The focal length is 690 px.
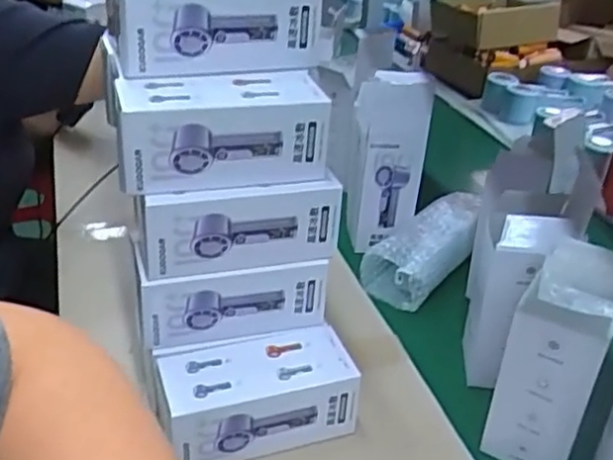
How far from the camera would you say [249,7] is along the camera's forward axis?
56.6 centimetres

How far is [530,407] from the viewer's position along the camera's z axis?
0.584m

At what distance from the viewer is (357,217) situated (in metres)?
0.890

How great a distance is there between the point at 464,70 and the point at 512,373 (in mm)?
991

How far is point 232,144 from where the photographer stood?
54.1cm

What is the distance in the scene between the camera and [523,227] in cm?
61.3

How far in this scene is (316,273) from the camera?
2.016ft

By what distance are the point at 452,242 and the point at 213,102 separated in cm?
38.4

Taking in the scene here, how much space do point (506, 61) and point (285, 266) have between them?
0.996m

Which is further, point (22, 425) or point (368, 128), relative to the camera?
point (368, 128)

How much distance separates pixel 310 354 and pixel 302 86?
23.0 centimetres

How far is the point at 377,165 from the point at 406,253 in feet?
0.384

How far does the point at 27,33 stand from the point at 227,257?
0.445m

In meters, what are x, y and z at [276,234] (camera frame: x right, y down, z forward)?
(-0.025, 0.004, 0.581)

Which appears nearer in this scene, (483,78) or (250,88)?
(250,88)

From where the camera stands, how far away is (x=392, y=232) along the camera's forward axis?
868mm

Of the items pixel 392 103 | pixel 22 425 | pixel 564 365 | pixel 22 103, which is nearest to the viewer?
pixel 22 425

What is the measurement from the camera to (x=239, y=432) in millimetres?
572

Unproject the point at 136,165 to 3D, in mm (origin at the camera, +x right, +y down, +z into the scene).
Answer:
(-131, -49, 531)

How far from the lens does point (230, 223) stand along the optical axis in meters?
0.563

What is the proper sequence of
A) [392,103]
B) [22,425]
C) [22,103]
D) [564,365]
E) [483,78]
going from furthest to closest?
1. [483,78]
2. [22,103]
3. [392,103]
4. [564,365]
5. [22,425]

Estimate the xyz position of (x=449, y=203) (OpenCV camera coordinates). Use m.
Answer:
(0.186, -0.035, 0.906)

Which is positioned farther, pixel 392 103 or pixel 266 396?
pixel 392 103
